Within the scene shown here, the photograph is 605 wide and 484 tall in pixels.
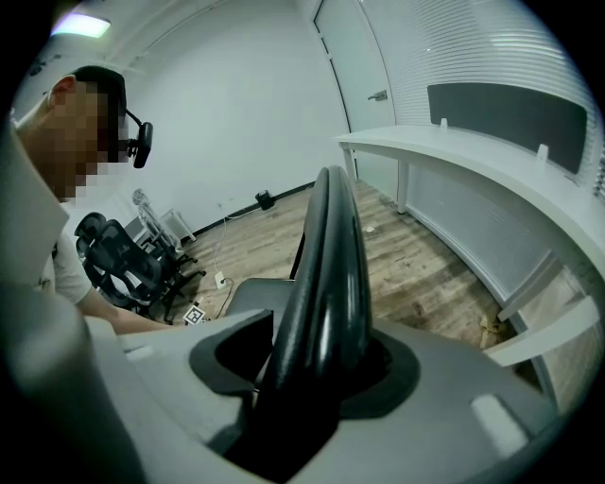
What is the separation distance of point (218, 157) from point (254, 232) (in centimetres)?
125.9

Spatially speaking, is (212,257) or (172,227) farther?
(172,227)

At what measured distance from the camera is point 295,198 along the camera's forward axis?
2125mm

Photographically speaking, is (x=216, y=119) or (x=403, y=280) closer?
(x=403, y=280)

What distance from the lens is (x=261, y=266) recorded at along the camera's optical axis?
4.084ft

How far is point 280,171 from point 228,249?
52.23 inches

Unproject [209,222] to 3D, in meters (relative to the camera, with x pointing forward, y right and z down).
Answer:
(2.286, -1.705, -0.347)

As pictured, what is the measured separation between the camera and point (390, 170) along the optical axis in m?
1.198

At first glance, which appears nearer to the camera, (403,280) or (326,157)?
(403,280)

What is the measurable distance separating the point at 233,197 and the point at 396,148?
7.533 ft

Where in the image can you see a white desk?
(473, 160)

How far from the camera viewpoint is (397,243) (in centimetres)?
97.1

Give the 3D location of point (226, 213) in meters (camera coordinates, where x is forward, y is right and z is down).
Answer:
(2.243, -1.330, -0.491)

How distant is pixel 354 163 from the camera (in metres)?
1.858

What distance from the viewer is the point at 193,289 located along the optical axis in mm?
1268

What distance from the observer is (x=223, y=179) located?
1912 mm

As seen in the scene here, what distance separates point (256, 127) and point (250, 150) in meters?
0.338

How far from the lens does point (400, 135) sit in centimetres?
42.5
